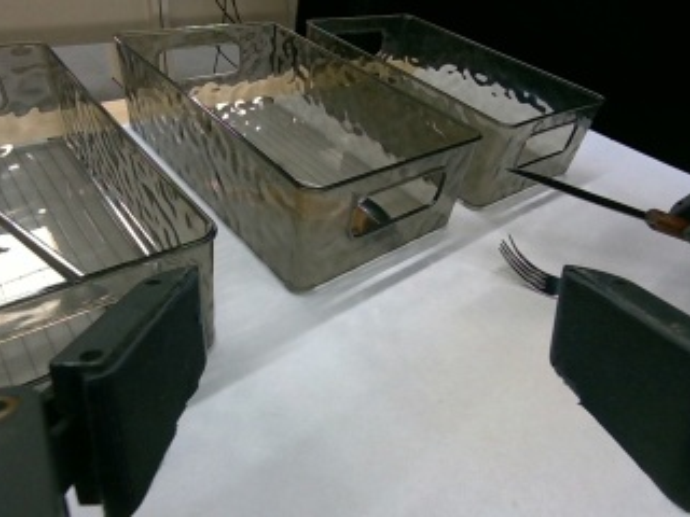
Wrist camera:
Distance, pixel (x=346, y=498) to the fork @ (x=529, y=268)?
It comes to 21.3 centimeters.

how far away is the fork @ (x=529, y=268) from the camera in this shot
It's 33.7 centimeters away.

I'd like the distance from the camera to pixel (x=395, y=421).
23.2 centimeters from the camera.

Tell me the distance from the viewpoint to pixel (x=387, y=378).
Roughly 25.0 centimeters.

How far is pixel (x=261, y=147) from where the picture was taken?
Around 41.9 centimeters.

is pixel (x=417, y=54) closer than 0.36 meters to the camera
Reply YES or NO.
NO

